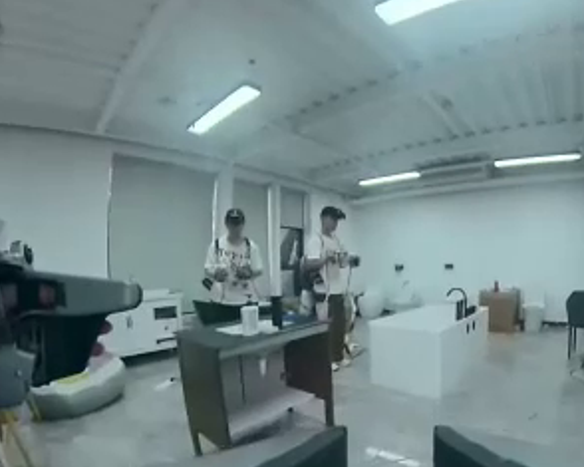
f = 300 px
From the camera, how far is the surface at (310, 354)? -> The range from the camera to the surface at (310, 354) is 1.82 m.
How far does the surface at (136, 98) lie from the point of view of this shot? -> The picture puts the surface at (136, 98) at a depth of 3.09 m.
How much depth separates the surface at (271, 424) from the surface at (479, 358)? -> Along the optical axis, the surface at (479, 358) is offset behind the surface at (271, 424) by 0.62 m.
Which of these is closer to the viewer: the surface at (563, 90) or the surface at (171, 199)? -> Depth-wise, of the surface at (563, 90) and the surface at (171, 199), the nearer is the surface at (563, 90).
Please estimate how far the surface at (171, 199) lies from the surface at (455, 96). -> Going straight from the surface at (171, 199) to the surface at (455, 96) covers 3.76 m.
Camera-to-surface at (455, 96) range? -> From the viewpoint of this photo, the surface at (455, 96) is 2.68 m away.
Distance, the surface at (479, 358) to the surface at (271, 424)? -> The actual distance between the surface at (479, 358) and the surface at (271, 424) is close to 2.14 m.
